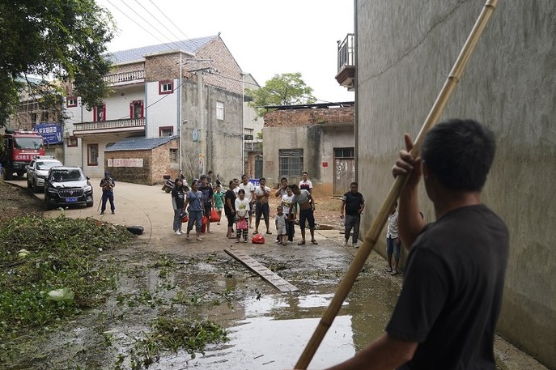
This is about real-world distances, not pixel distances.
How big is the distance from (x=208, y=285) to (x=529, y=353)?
16.9 feet

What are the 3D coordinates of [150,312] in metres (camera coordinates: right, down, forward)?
(-1.86, 1.85, 6.49)

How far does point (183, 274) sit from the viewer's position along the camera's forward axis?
8.95 meters

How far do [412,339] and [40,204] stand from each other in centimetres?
2056

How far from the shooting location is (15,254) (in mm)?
9933

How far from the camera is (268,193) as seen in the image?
1304 centimetres

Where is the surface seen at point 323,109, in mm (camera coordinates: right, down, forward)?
(2482, -4114, 24594)

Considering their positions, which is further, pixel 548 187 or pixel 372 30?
pixel 372 30

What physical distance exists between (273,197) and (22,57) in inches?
585

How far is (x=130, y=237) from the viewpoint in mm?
13271

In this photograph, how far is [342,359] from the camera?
15.9 ft

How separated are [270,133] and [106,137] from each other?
61.2 feet

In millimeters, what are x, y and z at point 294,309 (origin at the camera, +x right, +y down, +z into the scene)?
(244, 1878, 6701)

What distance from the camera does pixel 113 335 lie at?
5.51 metres

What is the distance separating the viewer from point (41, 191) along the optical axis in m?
22.4

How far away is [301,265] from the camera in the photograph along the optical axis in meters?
9.68

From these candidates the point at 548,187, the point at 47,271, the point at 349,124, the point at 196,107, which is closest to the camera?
the point at 548,187

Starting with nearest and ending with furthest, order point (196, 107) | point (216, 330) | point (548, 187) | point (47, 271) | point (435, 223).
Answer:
point (435, 223) → point (548, 187) → point (216, 330) → point (47, 271) → point (196, 107)

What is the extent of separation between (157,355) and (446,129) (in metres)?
4.34

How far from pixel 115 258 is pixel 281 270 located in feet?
13.2

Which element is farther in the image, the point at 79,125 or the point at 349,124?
the point at 79,125

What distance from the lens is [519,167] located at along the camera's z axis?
5.02 meters

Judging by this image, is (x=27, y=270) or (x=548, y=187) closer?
(x=548, y=187)
